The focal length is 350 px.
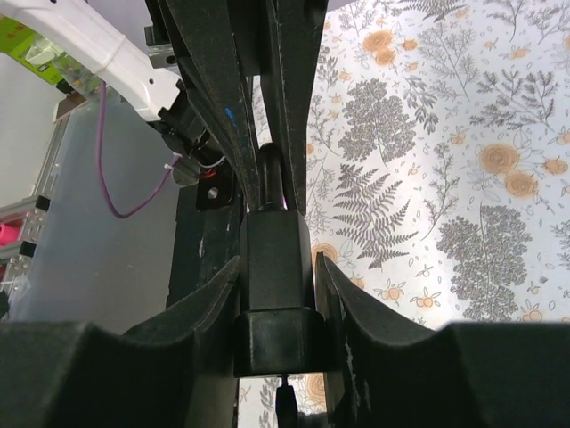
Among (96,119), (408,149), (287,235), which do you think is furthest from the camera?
(96,119)

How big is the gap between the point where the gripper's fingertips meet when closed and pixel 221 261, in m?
0.378

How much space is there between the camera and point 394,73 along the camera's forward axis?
515 millimetres

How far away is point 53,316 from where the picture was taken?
62.5 centimetres

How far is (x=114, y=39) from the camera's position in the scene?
400 millimetres

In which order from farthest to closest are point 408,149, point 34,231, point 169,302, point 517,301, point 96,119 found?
point 96,119
point 34,231
point 169,302
point 408,149
point 517,301

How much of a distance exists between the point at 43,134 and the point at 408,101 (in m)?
0.906

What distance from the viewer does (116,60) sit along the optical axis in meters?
0.404

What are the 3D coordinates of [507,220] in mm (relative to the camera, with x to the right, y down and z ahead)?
(238, 3, 372)

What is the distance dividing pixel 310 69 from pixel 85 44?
1.217 ft

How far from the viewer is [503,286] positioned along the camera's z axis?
13.75 inches

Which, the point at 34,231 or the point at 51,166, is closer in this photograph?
the point at 34,231

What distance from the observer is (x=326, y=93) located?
0.558m

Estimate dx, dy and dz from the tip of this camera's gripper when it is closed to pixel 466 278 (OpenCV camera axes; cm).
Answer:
(19.2, 4.5, 21.8)

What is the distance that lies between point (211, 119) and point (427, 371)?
5.70 inches

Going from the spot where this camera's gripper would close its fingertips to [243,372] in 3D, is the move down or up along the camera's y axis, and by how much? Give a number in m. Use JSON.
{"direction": "down", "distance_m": 0.022}

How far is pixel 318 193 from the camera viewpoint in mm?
487

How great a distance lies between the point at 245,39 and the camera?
0.149 m

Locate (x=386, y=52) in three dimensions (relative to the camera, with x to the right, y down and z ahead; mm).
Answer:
(156, -257, 539)

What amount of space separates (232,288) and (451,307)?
32.4 centimetres

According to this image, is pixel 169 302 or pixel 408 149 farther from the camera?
pixel 169 302

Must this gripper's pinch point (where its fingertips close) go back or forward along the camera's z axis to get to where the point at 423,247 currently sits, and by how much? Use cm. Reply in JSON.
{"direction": "forward", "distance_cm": 24.9}

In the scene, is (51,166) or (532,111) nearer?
(532,111)

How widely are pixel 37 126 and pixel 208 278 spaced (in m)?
0.727

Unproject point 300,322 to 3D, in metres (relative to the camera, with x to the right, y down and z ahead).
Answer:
(0.004, 0.028, 0.094)

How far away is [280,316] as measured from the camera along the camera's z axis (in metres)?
0.095

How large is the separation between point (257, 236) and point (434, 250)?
336 millimetres
